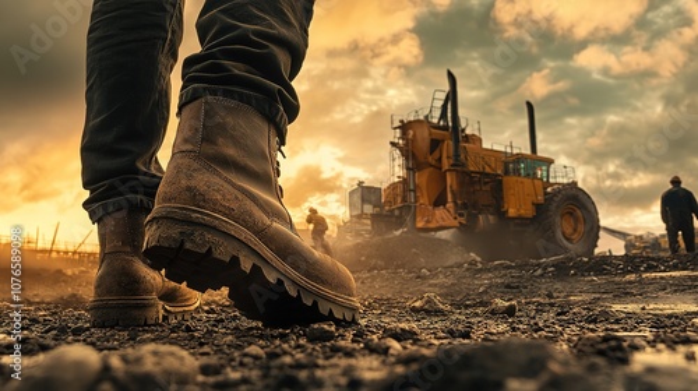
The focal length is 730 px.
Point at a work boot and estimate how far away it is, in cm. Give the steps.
Pixel: (239, 221)
Opposite edges: (180, 117), (303, 321)
Apparent size = √((303 − 180)² + (321 − 117)²) = 238 px
Actual size ≈ 29.1 cm
Distance = focal length × actual size ÷ apparent size = 730 × 29.1 ÷ 238 = 89.3 cm
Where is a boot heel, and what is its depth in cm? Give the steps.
Pixel: (124, 312)
Opposite edges: (88, 312), (161, 310)
Apparent size = √((161 − 88)² + (312 − 310)²) = 73 px
Actual size ≈ 9.4 cm
Distance = focal length × actual size ÷ apparent size = 730 × 9.4 ÷ 73 = 94.0 cm
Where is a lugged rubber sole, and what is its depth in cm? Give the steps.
Pixel: (236, 267)
Opposite edges: (147, 225), (353, 320)
Apparent size = √((353 − 147)² + (320 − 225)²) = 227 px
Actual size ≈ 27.2 cm
Distance = focal length × actual size ÷ apparent size = 730 × 27.2 ÷ 227 = 87.5 cm
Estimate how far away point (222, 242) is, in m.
0.86
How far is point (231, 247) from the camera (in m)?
0.86
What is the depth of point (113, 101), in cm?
96.7
